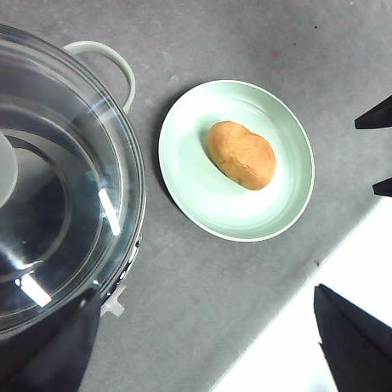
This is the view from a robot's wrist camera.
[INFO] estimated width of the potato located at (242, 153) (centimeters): 6.1
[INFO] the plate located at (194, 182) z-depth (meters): 0.465
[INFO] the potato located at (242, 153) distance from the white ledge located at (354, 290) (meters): 0.236
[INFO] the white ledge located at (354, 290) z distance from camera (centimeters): 50.5
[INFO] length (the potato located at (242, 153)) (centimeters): 9.5
